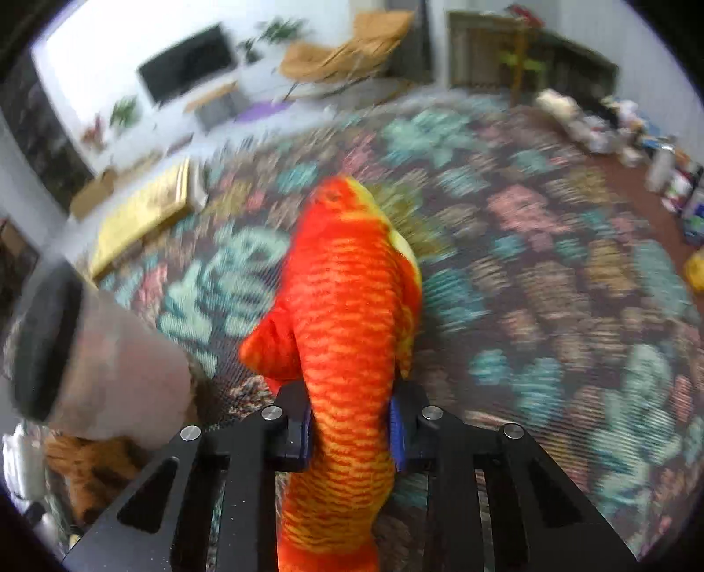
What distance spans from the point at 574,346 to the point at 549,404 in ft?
0.140

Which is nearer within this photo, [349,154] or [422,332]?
[422,332]

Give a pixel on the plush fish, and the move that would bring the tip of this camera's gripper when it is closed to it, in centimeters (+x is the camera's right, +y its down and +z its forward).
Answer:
[348, 321], offset (-0.1, -2.7, -4.0)

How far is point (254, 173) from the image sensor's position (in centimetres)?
26.9

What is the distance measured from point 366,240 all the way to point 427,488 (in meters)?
0.123

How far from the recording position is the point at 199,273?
0.204m

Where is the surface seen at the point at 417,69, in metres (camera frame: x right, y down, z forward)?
(0.534, -1.694, 1.511)

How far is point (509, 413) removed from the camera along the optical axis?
117mm

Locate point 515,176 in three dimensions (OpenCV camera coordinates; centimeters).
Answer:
(16.1, -11.1, 20.8)

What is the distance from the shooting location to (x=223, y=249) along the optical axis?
213mm

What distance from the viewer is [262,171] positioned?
0.268m

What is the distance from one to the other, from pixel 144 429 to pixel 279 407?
0.320ft

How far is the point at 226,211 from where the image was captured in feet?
0.791

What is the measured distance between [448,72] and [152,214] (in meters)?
2.173

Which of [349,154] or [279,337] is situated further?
[349,154]

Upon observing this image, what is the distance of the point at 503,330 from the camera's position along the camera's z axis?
0.465 feet

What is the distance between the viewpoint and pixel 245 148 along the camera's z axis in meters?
0.311

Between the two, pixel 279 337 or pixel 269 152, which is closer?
pixel 279 337
